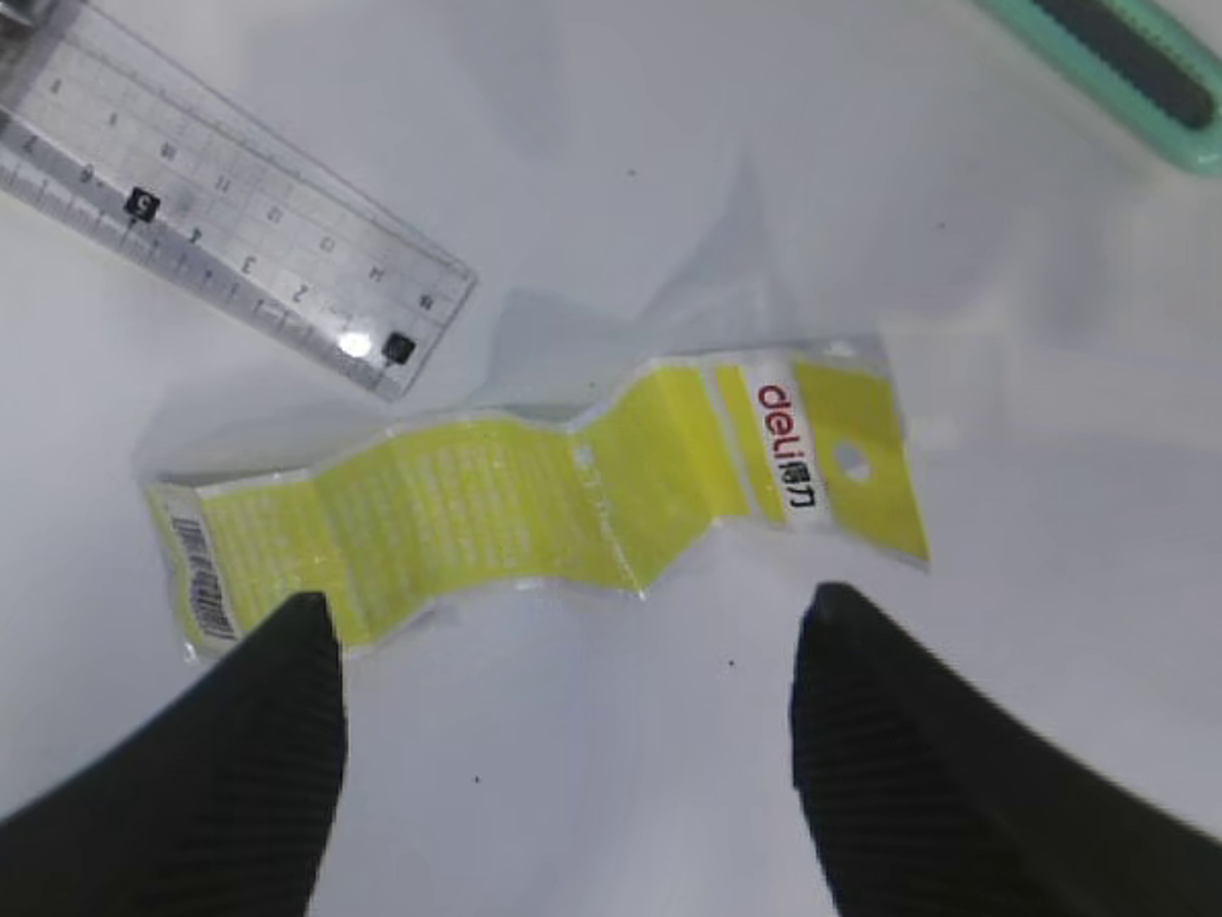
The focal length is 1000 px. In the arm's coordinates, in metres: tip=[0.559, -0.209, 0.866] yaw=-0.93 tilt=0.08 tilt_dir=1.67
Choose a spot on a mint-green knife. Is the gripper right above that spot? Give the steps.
Mint-green knife: pixel (1110, 58)
Where the gripper would land: (577, 435)
Error right in the picture ≈ 0.085 m
Error up in the picture ≈ 0.060 m
Picture right, in the arm's axes = (cos(yaw), sin(yaw)) = (cos(-0.93), sin(-0.93)) = (0.598, -0.802)
Picture up, in the arm's axes = (-sin(yaw), cos(yaw)) = (0.802, 0.598)
Move = error right × picture right + error up × picture up = 0.085 × (0.598, -0.802) + 0.060 × (0.802, 0.598) = (0.099, -0.032) m
New position = tip + move = (0.559, -0.209) + (0.099, -0.032) = (0.658, -0.241) m
Length of the move = √(0.099² + (-0.032)²) = 0.104 m
Lined up (within 0.02 m)? 0.104 ≥ 0.02, so no
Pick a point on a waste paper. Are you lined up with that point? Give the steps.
Waste paper: pixel (548, 495)
Where the gripper would land: (577, 435)
Error right in the picture ≈ -0.006 m
Error up in the picture ≈ -0.014 m
Picture right, in the arm's axes = (cos(yaw), sin(yaw)) = (cos(-0.93), sin(-0.93)) = (0.598, -0.802)
Picture up, in the arm's axes = (-sin(yaw), cos(yaw)) = (0.802, 0.598)
Move = error right × picture right + error up × picture up = -0.006 × (0.598, -0.802) + (-0.014) × (0.802, 0.598) = (-0.015, -0.004) m
New position = tip + move = (0.559, -0.209) + (-0.015, -0.004) = (0.544, -0.213) m
Length of the move = √((-0.015)² + (-0.004)²) = 0.016 m
Lined up (within 0.02 m)? 0.016 < 0.02, so yes
